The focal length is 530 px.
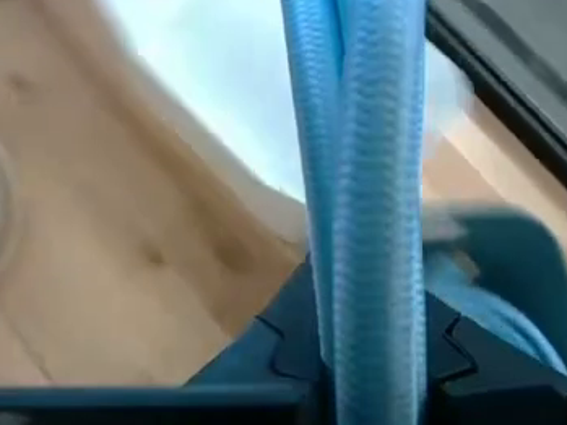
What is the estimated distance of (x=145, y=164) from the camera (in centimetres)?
34.1

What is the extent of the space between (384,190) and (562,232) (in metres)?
0.38

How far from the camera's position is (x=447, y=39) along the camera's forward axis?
0.41 metres

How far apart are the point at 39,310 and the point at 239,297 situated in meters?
0.11

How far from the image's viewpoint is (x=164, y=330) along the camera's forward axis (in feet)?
1.01

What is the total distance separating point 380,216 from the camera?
0.06 m

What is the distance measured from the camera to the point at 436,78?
1.060 ft

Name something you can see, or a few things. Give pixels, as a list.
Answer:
- light blue cable (354, 143)

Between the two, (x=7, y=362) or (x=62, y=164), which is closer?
(x=7, y=362)

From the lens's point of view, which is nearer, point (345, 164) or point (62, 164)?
point (345, 164)

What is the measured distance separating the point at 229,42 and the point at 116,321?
21.1 cm

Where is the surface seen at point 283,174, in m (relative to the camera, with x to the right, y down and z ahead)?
(0.000, -0.026, 0.358)

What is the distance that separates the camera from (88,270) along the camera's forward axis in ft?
1.02

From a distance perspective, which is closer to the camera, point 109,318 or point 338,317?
point 338,317

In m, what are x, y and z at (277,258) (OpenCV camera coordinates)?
(-0.004, 0.029, 0.336)

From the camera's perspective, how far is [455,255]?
293 millimetres

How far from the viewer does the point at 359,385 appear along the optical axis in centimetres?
6.1

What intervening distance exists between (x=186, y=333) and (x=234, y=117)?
0.15m
